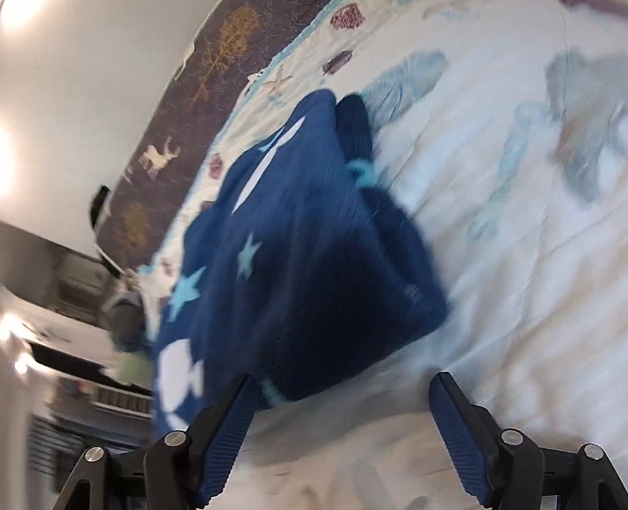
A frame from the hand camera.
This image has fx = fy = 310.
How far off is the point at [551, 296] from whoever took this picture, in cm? 8cm
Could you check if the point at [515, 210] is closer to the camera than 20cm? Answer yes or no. yes
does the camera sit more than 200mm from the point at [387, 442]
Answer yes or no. no
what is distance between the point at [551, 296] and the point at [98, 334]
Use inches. 134in
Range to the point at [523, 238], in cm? 9cm
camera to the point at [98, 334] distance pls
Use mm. 2477mm
